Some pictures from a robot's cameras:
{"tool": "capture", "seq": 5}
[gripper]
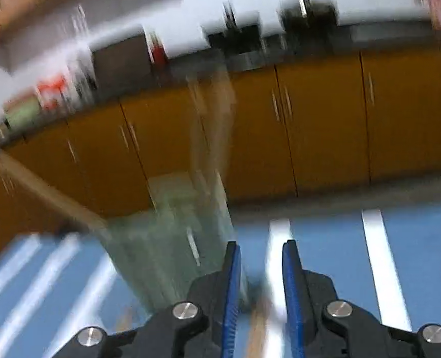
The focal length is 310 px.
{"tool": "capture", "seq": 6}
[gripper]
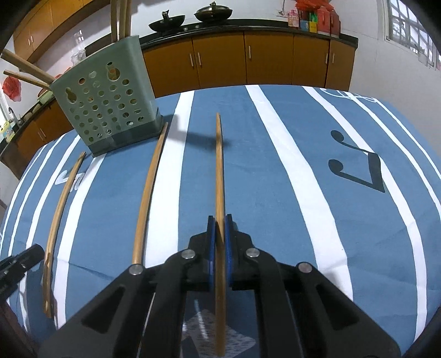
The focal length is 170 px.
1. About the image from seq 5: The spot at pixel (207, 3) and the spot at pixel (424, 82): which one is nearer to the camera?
spot at pixel (424, 82)
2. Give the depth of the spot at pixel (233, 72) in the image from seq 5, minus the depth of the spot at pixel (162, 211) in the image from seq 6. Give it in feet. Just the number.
3.8
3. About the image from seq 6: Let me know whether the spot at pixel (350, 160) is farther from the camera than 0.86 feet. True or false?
False.
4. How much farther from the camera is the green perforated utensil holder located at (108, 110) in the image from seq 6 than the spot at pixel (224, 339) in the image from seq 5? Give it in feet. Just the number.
0.3
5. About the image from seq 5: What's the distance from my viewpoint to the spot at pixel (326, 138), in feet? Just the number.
4.5
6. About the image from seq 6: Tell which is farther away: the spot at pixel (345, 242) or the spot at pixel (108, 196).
spot at pixel (108, 196)
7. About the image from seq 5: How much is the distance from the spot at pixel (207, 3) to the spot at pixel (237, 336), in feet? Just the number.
6.0
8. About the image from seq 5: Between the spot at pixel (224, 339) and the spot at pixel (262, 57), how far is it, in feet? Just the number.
4.4
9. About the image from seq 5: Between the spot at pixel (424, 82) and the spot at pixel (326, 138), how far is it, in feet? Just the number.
1.8
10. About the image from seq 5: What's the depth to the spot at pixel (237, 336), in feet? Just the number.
1.0
